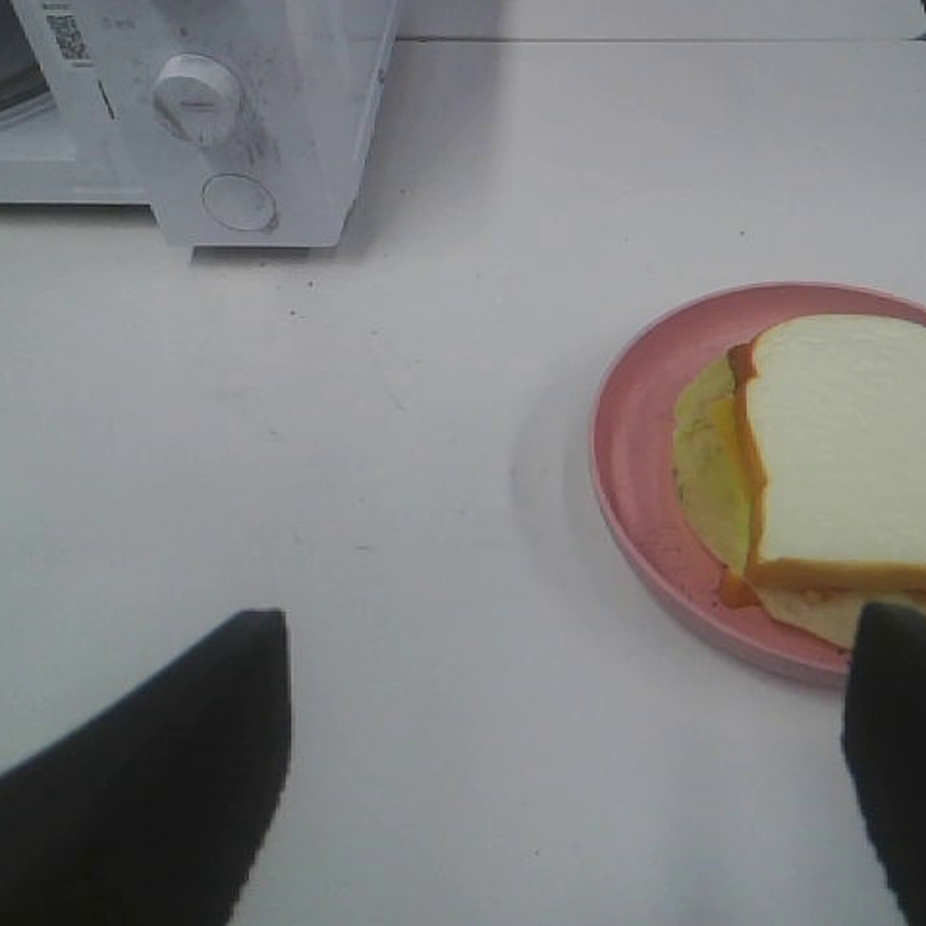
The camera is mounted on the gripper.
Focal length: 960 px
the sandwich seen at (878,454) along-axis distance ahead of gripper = 0.24 m
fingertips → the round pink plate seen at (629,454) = 0.31 m
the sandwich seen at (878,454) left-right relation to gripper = Right
